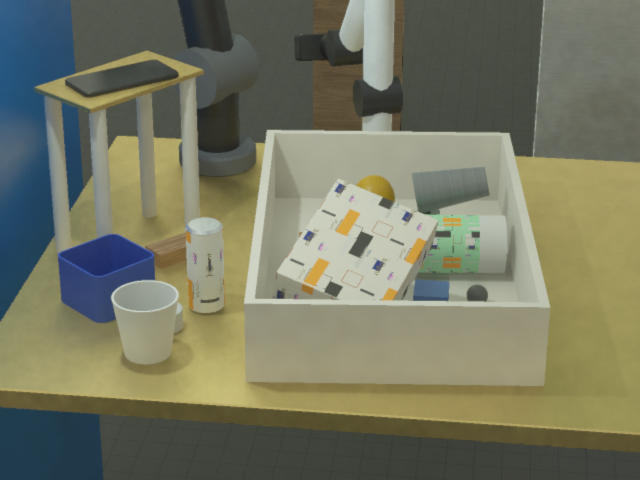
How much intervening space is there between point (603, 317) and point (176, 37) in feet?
12.356

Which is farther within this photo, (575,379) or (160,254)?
(160,254)

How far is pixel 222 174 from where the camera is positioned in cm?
269.1

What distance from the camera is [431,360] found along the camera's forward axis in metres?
2.068

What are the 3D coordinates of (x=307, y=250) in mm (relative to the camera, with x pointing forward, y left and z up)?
(2132, 17, -14)

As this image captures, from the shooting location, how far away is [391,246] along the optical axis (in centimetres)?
215.5

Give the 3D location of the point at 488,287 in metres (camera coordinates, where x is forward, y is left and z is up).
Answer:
(2.328, -0.252, -0.071)

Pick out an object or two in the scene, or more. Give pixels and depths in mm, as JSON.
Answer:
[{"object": "cup", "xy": [146, 319], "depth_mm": 2084}]

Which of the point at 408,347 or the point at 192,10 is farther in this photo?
the point at 192,10

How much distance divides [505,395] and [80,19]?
4.223m

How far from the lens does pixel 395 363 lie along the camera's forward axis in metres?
2.071

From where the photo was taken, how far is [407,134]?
2.559 metres

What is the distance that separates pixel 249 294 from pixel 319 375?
145 millimetres

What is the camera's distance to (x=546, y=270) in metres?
2.385

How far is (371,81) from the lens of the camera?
259.9cm

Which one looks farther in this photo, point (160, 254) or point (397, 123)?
point (397, 123)

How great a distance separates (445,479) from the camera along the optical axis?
3251mm

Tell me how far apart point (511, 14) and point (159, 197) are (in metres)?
3.676
